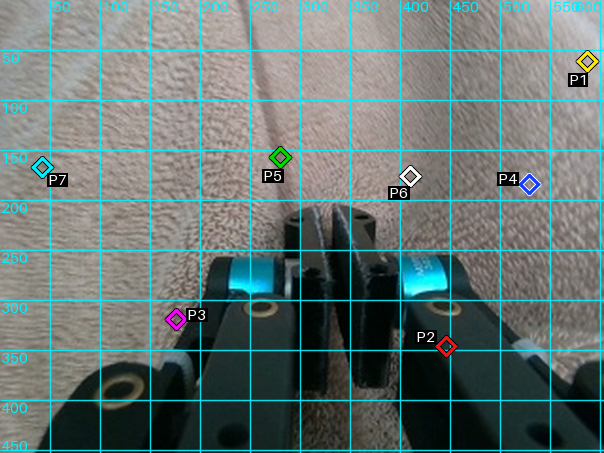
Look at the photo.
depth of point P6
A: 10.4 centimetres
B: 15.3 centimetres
B: 15.3 centimetres
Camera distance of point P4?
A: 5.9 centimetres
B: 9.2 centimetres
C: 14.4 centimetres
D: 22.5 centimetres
C: 14.4 centimetres
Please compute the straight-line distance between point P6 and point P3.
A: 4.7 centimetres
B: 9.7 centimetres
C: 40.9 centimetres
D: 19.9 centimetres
B: 9.7 centimetres
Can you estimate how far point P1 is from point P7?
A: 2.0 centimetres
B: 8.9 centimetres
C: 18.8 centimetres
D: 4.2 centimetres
C: 18.8 centimetres
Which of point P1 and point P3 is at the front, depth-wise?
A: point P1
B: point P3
B: point P3
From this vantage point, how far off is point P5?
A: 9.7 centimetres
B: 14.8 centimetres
B: 14.8 centimetres
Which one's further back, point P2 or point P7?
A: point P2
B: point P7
B: point P7
